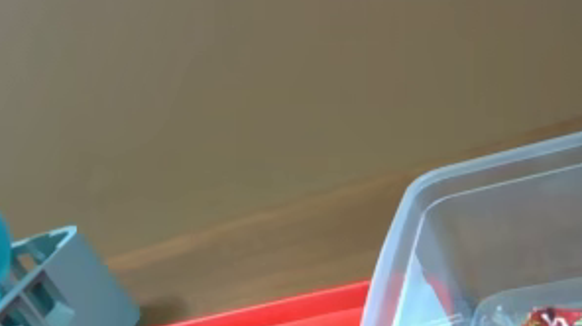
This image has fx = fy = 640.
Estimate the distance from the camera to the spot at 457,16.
532 mm from the camera.
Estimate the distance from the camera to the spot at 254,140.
633 mm from the camera.
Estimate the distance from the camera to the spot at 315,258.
554 mm from the camera.
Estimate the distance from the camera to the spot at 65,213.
738 mm from the camera.
